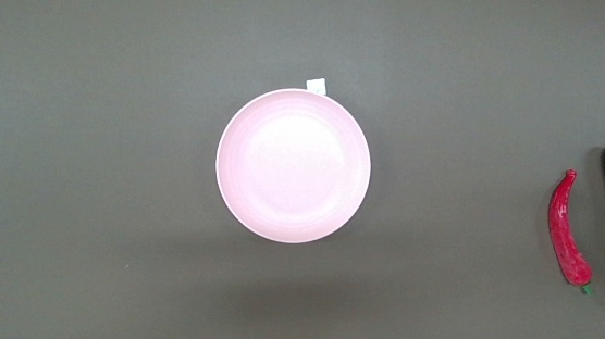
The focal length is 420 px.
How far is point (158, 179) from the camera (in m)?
0.56
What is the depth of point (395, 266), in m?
0.59
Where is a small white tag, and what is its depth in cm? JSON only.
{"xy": [315, 85], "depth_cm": 55.4}
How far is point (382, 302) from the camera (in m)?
0.59
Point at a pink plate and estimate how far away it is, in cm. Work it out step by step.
Pixel: (293, 153)
Edge pixels: (217, 166), (370, 166)
Size in pixels = 370 - 217 = 153 px
Physical size ~ 19.6 cm
Depth = focal length * physical size / size in pixels = 420 * 19.6 / 153 = 53.8 cm
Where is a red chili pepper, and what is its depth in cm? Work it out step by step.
Pixel: (576, 267)
Edge pixels: (560, 184), (576, 285)
Size in pixels = sqrt((576 - 560)**2 + (285 - 184)**2) = 102 px
Physical size ~ 14.5 cm
Depth = focal length * physical size / size in pixels = 420 * 14.5 / 102 = 59.7 cm
